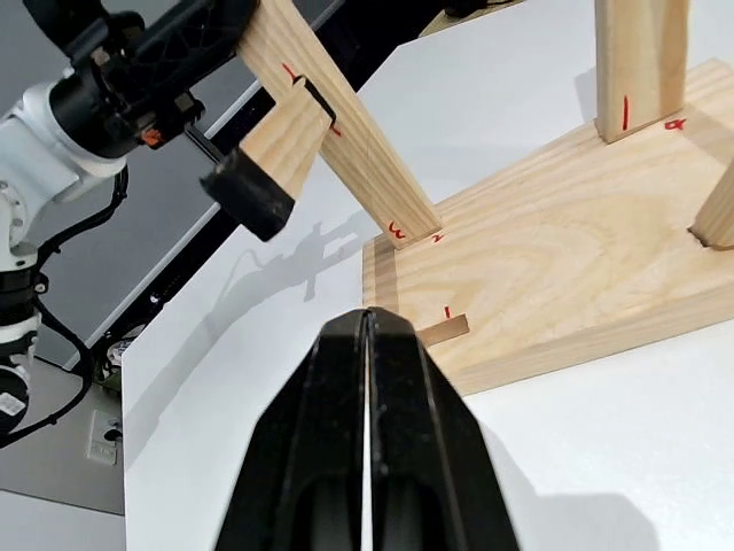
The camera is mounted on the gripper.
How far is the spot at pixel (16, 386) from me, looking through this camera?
27.0 centimetres
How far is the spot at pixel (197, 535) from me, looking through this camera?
24.9 centimetres
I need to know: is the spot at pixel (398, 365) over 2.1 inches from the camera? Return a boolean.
true
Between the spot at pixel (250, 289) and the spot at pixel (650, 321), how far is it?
39.0 centimetres
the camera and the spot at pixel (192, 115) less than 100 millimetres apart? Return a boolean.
false
